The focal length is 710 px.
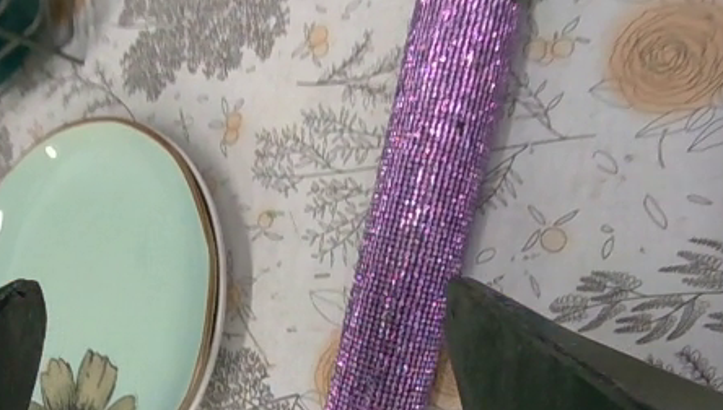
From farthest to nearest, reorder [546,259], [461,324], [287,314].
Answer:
[287,314], [546,259], [461,324]

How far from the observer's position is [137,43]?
408 mm

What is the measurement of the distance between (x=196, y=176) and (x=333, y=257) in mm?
76

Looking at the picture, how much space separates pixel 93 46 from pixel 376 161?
22.2 cm

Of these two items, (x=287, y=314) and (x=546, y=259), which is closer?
(x=546, y=259)

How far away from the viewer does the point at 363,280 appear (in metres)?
0.27

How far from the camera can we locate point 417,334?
0.26 metres

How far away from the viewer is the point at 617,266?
26.4 cm

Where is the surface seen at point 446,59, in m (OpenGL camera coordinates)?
(0.030, 0.053, -0.264)

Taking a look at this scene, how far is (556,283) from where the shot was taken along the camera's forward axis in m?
0.27

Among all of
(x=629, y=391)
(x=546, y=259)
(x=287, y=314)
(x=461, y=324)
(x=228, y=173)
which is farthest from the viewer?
(x=228, y=173)

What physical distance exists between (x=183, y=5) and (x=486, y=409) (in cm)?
33.1

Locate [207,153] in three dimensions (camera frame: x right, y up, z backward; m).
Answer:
(-0.081, 0.027, -0.363)

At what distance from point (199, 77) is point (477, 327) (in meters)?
0.28

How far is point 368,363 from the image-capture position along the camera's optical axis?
0.26m

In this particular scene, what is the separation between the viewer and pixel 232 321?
33.4 centimetres

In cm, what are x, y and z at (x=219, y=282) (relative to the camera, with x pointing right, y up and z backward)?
(-6.4, -3.5, -31.0)

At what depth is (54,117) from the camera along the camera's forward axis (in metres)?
0.43

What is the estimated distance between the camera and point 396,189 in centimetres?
26.5

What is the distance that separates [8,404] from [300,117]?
23.7 centimetres

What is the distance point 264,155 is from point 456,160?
0.382ft

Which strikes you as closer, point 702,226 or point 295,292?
point 702,226

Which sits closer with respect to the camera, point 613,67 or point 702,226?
point 702,226
